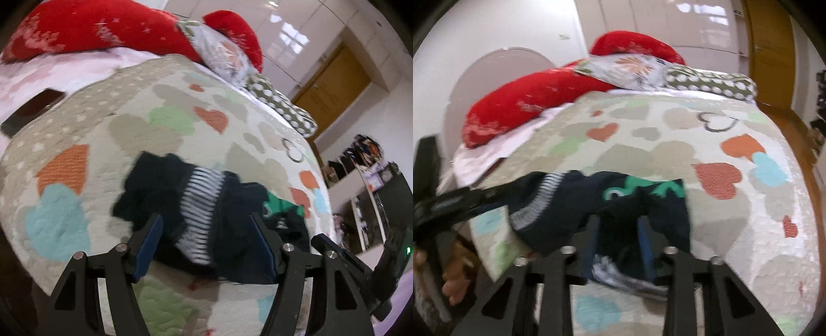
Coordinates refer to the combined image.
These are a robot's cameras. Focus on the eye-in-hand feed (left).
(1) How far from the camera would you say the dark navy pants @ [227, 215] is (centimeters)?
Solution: 18.5
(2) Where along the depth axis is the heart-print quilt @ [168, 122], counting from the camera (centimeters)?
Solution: 27.6
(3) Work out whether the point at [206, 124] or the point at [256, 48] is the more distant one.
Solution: point at [256, 48]
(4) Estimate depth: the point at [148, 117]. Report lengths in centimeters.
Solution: 25.8
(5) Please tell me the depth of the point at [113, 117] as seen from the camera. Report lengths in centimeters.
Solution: 22.2
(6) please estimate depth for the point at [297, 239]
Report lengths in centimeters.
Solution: 19.6
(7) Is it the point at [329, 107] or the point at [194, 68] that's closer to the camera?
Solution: point at [194, 68]
